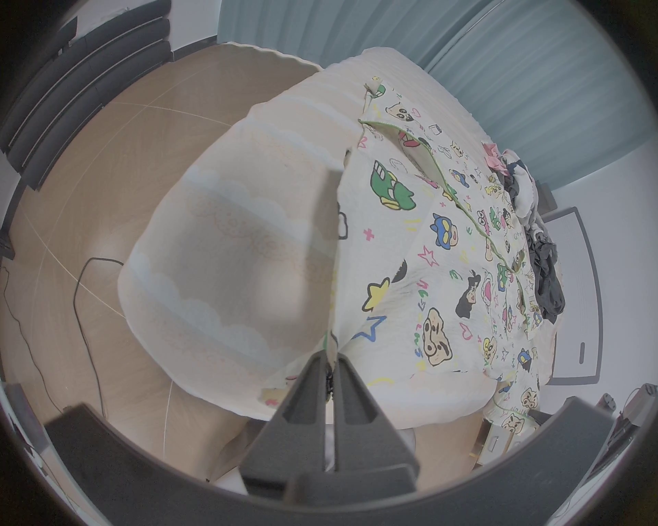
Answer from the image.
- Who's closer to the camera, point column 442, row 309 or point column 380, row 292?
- Point column 380, row 292
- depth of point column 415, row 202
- 13.3 cm
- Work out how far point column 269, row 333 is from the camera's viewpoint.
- 9.5 cm
